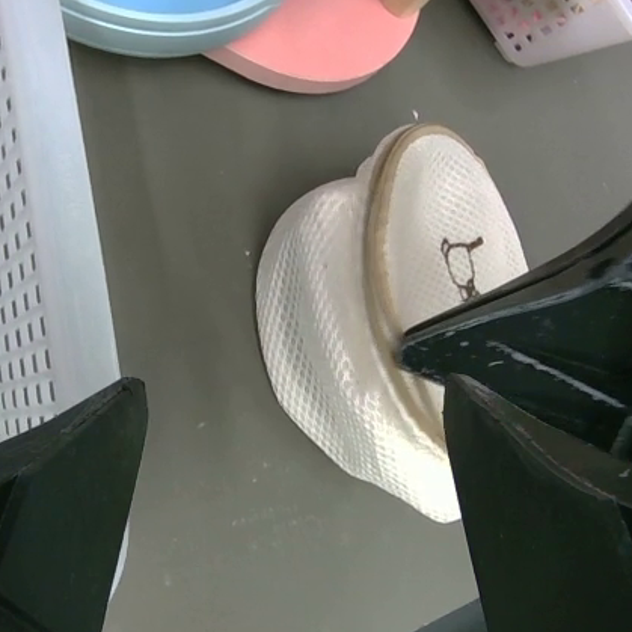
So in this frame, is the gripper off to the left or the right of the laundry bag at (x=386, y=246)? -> Left.
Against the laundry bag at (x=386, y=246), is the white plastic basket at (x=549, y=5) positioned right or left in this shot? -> Right.
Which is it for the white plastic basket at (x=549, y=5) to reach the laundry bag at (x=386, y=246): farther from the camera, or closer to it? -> Closer.
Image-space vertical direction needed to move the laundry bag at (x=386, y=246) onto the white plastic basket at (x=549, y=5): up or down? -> Up.
